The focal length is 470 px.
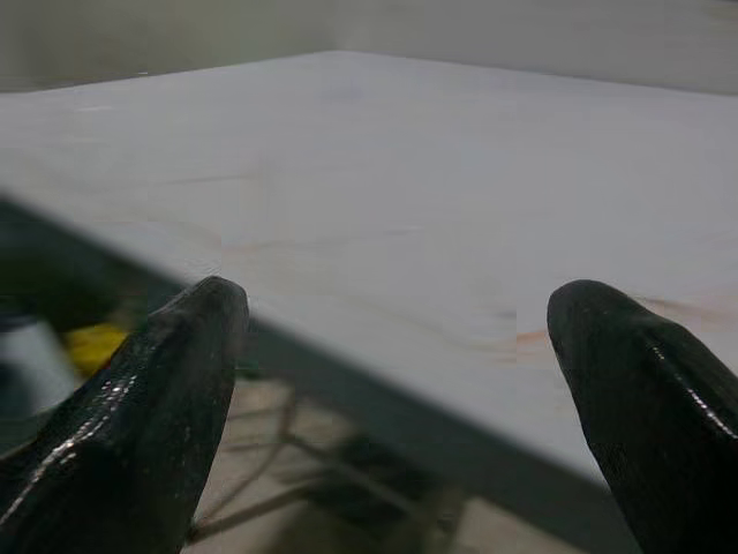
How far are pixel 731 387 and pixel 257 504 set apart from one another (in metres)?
0.96

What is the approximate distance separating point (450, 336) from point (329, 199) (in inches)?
6.15

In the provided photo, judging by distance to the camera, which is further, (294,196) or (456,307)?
(294,196)

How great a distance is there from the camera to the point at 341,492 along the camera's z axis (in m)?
0.91

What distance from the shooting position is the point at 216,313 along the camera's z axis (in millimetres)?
84

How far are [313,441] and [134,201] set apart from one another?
0.82 meters

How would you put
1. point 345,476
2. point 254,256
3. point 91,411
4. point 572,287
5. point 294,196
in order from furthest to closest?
point 345,476 > point 294,196 > point 254,256 > point 572,287 > point 91,411

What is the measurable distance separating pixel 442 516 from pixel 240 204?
77.9 cm

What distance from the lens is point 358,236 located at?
0.904 feet

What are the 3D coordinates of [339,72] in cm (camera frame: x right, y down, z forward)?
(-4.5, -33.5, 78.9)

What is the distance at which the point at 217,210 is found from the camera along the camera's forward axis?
0.991ft

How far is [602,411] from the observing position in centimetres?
8.2

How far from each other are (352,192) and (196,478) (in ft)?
0.90

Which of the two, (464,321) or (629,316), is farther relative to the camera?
(464,321)

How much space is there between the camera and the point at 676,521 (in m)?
0.07

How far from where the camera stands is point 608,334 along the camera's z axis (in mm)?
80

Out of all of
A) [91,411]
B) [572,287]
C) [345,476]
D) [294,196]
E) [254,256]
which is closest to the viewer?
[91,411]

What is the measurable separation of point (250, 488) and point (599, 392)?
0.97 metres

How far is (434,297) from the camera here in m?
0.22

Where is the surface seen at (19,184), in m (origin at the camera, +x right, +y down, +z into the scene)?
(-0.250, -0.062, 0.338)

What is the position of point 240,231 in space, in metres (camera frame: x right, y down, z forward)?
(-0.074, -0.023, 0.277)

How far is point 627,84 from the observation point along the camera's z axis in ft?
2.76
